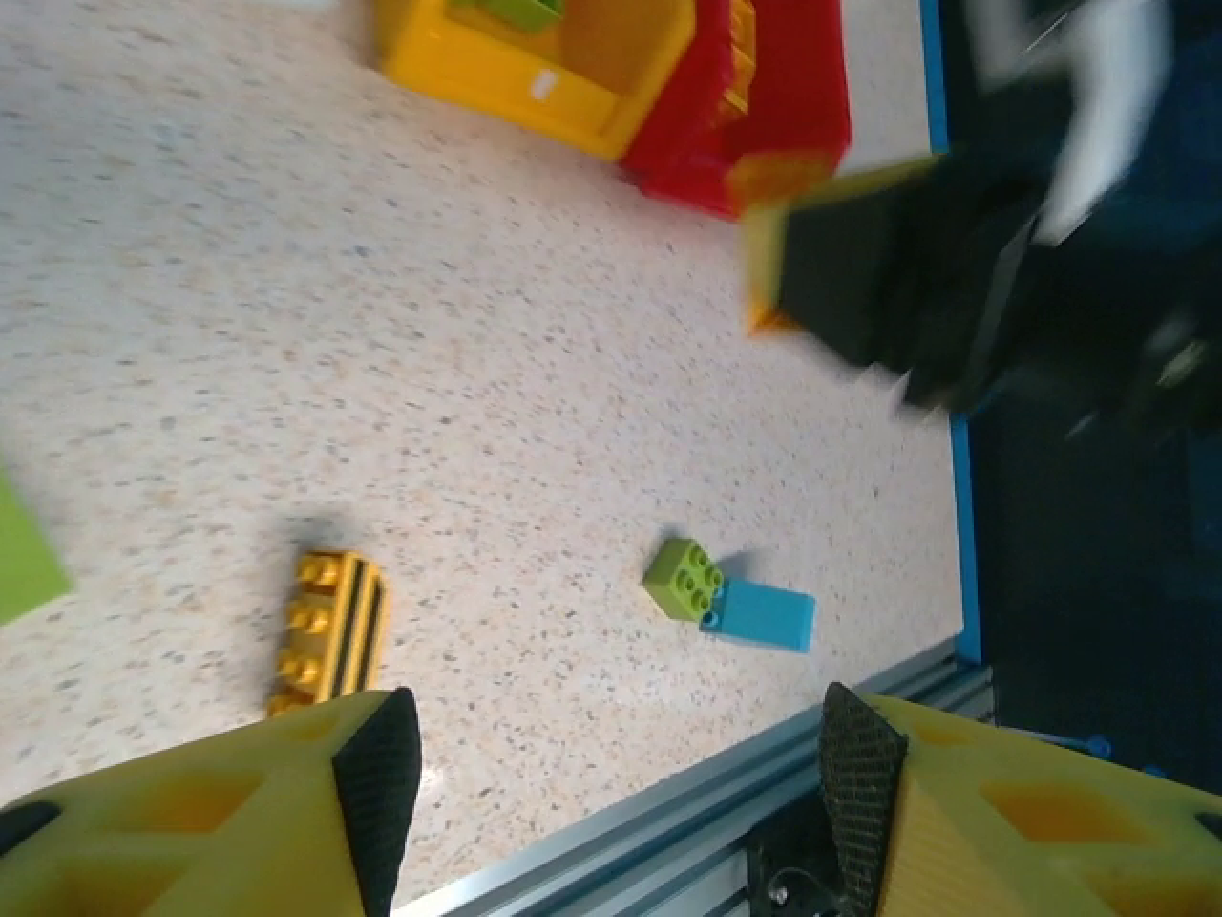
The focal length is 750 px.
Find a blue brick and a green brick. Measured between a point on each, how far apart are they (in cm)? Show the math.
Blue brick: pixel (753, 612), depth ≈ 41.0 cm
Green brick: pixel (680, 581), depth ≈ 37.8 cm
Offset in the image plane ≈ 4.9 cm
Depth offset = 41.0 − 37.8 = 3.2 cm
Straight-line distance = √(offset in the image plane² + depth offset²) = √(4.9² + 3.2²) = 5.9 cm
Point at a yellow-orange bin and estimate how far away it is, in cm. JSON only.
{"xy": [579, 81], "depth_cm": 31.4}
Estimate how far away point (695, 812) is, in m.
0.409
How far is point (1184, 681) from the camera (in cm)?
61.8
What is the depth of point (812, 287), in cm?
22.8
